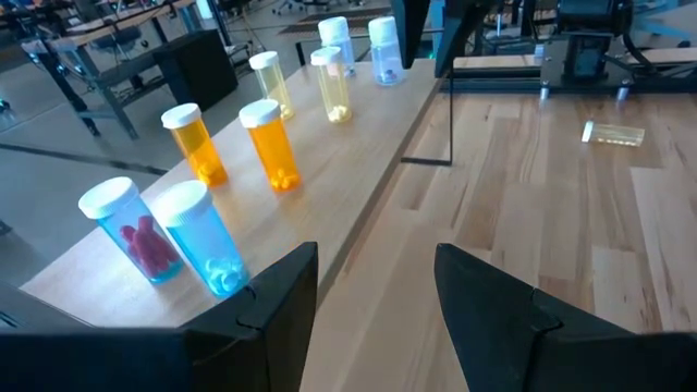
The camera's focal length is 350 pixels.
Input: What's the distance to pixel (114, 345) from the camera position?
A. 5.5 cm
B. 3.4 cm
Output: B. 3.4 cm
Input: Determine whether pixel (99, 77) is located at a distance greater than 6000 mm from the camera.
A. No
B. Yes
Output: A. No
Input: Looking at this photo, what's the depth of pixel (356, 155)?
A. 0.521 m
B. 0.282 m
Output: B. 0.282 m
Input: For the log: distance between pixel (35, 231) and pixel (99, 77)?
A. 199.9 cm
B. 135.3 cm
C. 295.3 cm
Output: B. 135.3 cm
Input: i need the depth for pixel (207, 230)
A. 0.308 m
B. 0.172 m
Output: B. 0.172 m
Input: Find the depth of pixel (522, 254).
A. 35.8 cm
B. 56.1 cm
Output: A. 35.8 cm
